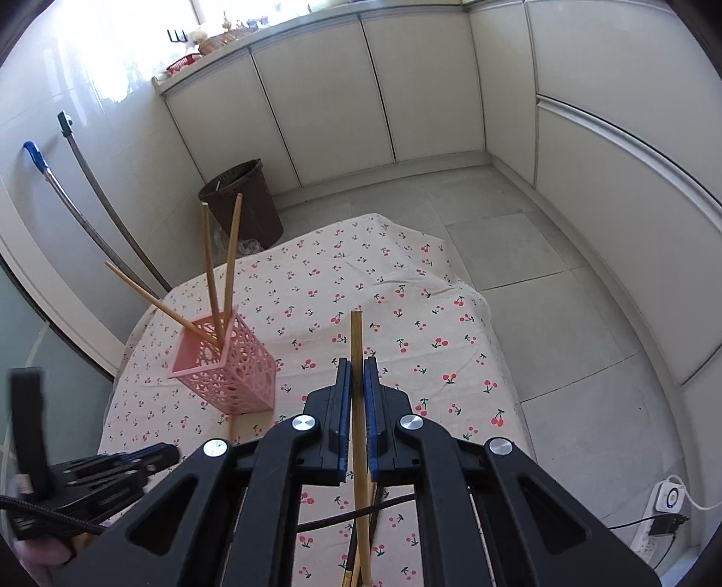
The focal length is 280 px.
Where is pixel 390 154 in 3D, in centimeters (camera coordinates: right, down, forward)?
(11.9, -56.1, 104.5)

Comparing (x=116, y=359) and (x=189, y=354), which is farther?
(x=116, y=359)

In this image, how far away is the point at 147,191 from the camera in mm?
691

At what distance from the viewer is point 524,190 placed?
2.957ft

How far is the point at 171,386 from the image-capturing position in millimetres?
340

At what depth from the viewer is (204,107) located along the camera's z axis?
31.46 inches

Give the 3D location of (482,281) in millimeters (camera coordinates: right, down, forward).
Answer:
(308, -32, 676)

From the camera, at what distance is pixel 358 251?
1.406 feet

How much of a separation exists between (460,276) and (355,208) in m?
0.535

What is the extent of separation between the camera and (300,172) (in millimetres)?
1071

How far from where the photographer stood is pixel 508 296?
2.052 feet

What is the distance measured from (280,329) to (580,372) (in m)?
0.579

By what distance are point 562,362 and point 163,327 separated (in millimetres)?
800

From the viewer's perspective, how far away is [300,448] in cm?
6.6

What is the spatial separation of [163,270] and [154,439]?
2.115ft

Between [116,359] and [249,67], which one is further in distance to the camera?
[249,67]

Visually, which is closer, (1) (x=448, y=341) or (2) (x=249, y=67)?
(1) (x=448, y=341)
